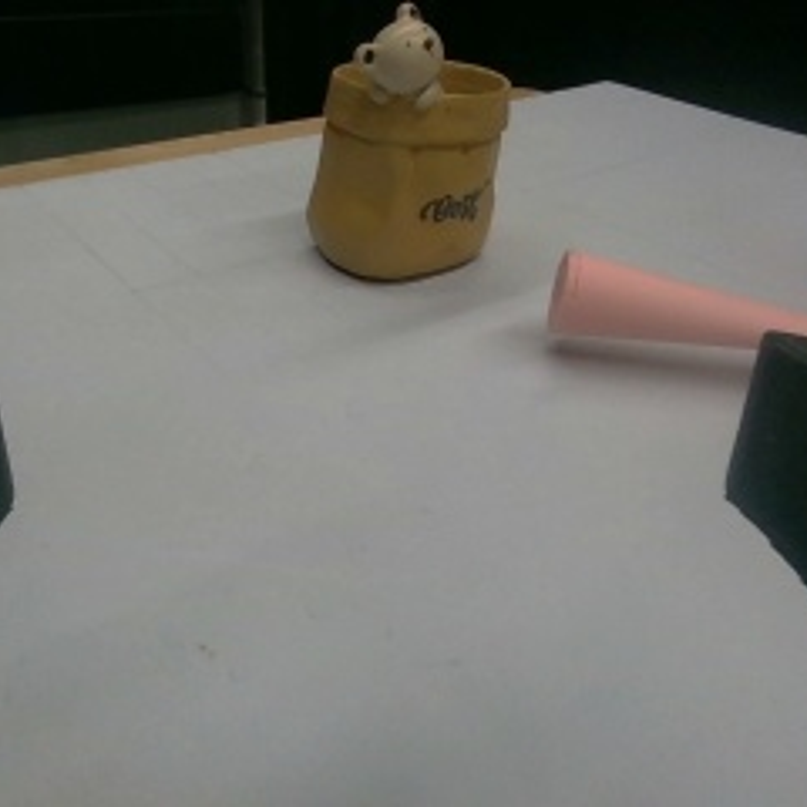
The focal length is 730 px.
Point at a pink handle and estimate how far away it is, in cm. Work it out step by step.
Pixel: (613, 300)
Endpoints: (554, 293), (775, 308)
Apparent span = sqrt((775 - 554)^2 + (308 - 293)^2) = 222 px
Physical span: about 7.9 cm
Depth = focal length * physical span / apparent span = 730 * 7.9 / 222 = 26.0 cm
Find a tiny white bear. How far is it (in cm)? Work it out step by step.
Pixel: (398, 58)
Endpoints: (378, 37), (438, 96)
Apparent span = sqrt((438 - 378)^2 + (96 - 37)^2) = 84 px
Physical span: about 3.1 cm
Depth = focal length * physical span / apparent span = 730 * 3.1 / 84 = 26.9 cm
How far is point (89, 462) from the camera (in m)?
0.217
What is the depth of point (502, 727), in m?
0.153
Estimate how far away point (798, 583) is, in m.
0.190
